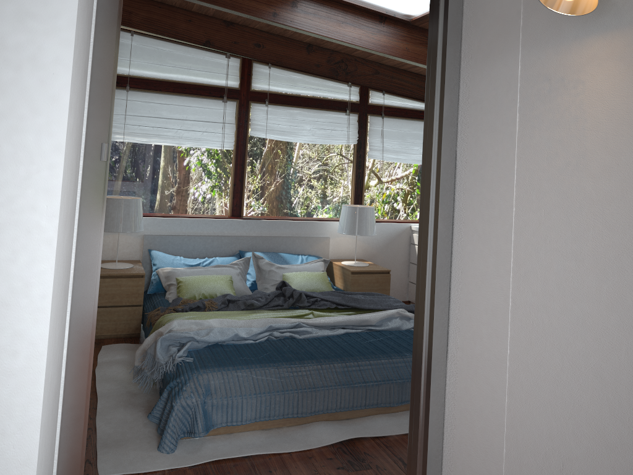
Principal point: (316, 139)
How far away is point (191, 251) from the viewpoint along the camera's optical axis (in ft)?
16.8

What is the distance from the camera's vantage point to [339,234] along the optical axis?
5.74 metres

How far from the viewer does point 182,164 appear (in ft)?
17.4

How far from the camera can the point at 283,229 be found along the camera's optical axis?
18.1 feet

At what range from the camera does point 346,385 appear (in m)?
3.10

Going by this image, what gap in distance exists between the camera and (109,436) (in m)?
2.76

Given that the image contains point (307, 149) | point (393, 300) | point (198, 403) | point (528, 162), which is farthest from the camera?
point (307, 149)

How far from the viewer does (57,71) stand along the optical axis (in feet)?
1.92

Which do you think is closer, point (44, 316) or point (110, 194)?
point (44, 316)

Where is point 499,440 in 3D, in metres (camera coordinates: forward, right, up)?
(1.25, 0.43, -0.70)

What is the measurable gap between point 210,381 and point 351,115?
357cm

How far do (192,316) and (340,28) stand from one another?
2495 millimetres

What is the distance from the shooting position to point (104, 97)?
3.79 ft

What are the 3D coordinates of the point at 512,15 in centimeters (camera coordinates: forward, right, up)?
(133, 48, 30)

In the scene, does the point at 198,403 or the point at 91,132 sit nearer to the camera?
the point at 91,132

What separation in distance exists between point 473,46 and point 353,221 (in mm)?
3989

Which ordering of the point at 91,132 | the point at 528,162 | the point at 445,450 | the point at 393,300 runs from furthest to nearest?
the point at 393,300
the point at 445,450
the point at 528,162
the point at 91,132

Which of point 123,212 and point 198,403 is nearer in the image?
point 198,403

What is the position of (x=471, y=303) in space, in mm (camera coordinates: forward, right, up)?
(1384, 399, -420)

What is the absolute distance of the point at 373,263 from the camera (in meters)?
5.55

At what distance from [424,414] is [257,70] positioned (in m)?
4.46

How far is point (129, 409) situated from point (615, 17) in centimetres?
310

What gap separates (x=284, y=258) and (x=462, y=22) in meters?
4.12
